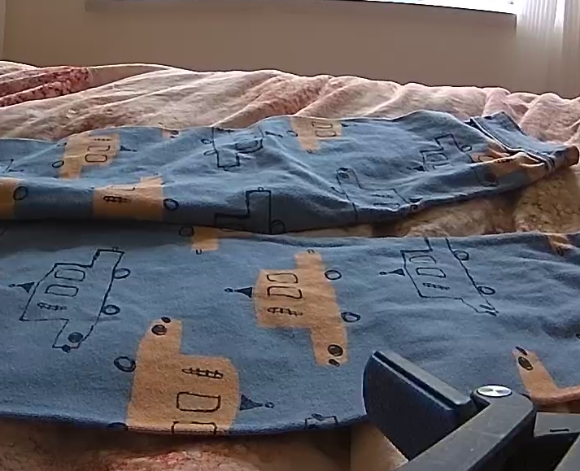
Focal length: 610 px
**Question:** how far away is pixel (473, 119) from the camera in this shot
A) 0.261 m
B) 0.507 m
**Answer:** B

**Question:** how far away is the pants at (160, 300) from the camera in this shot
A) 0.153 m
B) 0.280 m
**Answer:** B

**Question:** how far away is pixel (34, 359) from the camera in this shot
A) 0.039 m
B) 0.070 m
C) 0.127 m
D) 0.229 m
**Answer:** D

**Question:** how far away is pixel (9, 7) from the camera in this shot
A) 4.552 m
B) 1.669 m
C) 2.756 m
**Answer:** B

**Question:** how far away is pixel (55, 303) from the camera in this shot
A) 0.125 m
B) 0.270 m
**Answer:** B

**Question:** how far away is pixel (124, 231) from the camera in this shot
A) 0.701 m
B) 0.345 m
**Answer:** B

